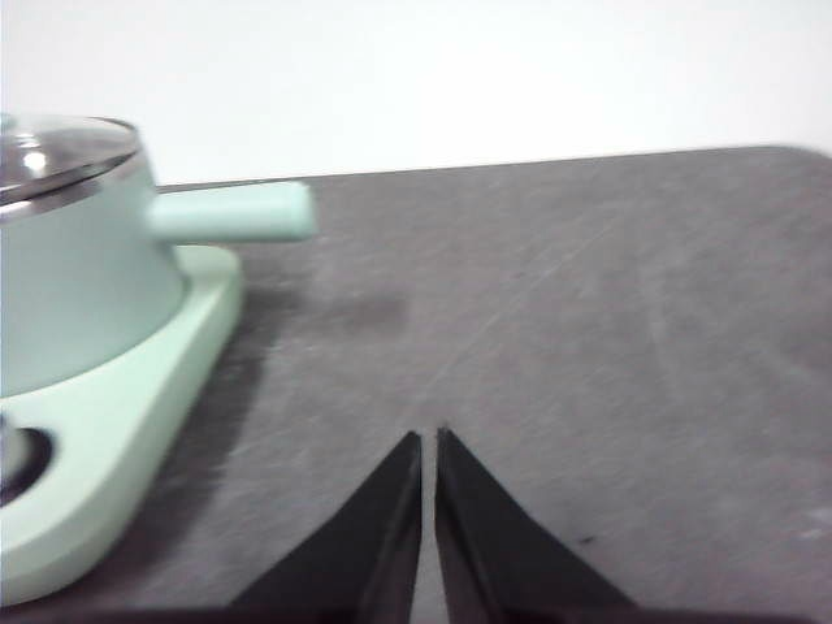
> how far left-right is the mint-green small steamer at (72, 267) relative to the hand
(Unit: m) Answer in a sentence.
Measured left/right from the fingertips, the mint-green small steamer at (72, 267) sits 0.162 m to the left.
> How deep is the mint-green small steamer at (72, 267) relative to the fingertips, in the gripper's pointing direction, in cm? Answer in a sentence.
Along where the gripper points, the separation between its tips and the mint-green small steamer at (72, 267) is 15.3 cm.
